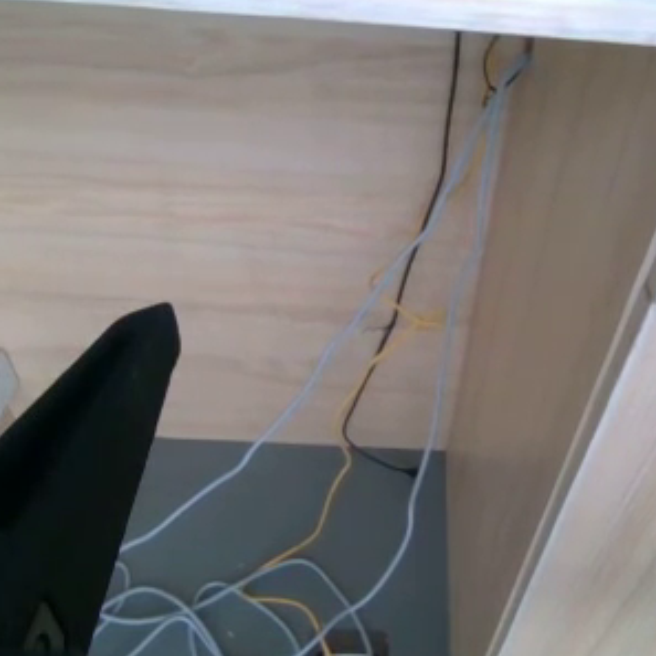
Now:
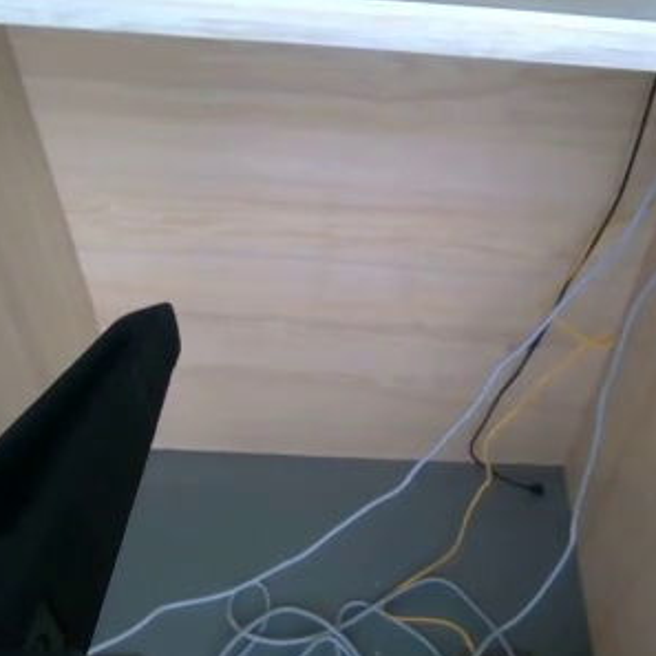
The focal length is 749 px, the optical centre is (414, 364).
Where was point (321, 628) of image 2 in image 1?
[175, 608]
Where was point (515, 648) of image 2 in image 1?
[368, 628]
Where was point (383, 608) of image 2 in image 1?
[241, 589]
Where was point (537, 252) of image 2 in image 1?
[375, 231]
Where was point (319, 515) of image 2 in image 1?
[190, 496]
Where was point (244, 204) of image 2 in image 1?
[74, 180]
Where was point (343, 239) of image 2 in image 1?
[179, 217]
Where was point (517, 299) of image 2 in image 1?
[365, 279]
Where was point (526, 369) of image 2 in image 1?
[387, 352]
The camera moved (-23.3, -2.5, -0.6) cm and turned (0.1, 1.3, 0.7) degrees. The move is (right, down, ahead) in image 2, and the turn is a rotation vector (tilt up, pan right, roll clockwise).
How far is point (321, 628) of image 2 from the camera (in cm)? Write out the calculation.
Same point in image 1: (175, 608)
Lens distortion: small
With the camera's turn undone = (175, 608) rotated by (-0.1, -1.3, -0.7) degrees = (159, 614)
Disparity in x = 159 - 321 = -162 px
Pixels from centre = 159 - 414 = -255 px
Depth = (focal length * move right - pixels from centre * move ahead) / disparity = (749 * (-23.3) - (-255) * (-0.6)) / (-162) = (-17451.7 - 153) / (-162) = -17604.7 / (-162) = 108.7 cm
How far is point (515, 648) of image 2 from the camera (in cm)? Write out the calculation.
Same point in image 1: (368, 628)
Lens distortion: small
With the camera's turn undone = (368, 628) rotated by (-0.1, -1.3, -0.7) degrees = (354, 631)
Disparity in x = 354 - 515 = -161 px
Pixels from centre = 354 - 414 = -60 px
Depth = (focal length * move right - pixels from centre * move ahead) / disparity = (749 * (-23.3) - (-60) * (-0.6)) / (-161) = (-17451.7 - 36) / (-161) = -17487.7 / (-161) = 108.6 cm
